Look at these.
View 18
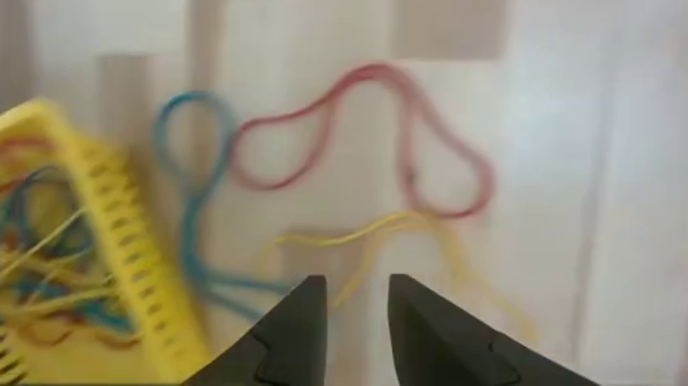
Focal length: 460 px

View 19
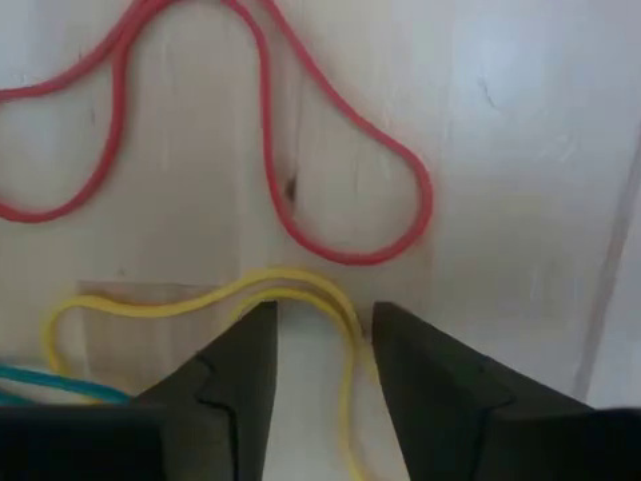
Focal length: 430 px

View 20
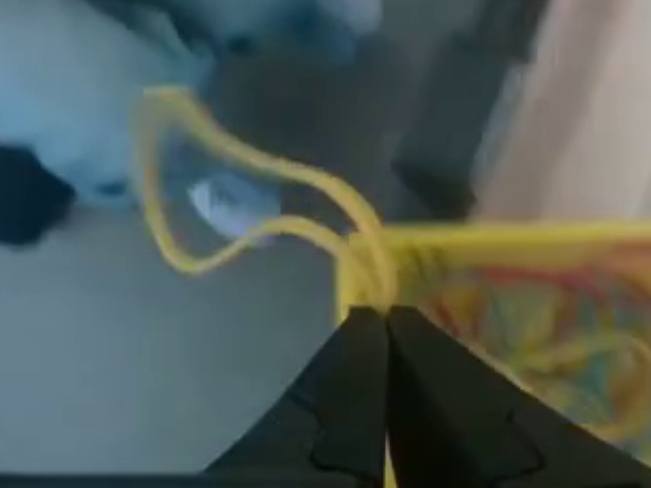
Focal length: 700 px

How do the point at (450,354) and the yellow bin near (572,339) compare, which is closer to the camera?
The point at (450,354)
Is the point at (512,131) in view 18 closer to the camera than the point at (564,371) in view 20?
Yes
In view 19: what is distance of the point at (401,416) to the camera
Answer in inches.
3.5 inches
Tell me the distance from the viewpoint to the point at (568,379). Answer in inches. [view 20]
9.4 inches
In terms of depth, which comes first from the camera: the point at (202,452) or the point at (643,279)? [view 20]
The point at (643,279)
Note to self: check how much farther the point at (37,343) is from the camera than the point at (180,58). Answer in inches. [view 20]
24.8 inches
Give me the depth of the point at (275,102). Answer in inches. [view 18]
7.9 inches
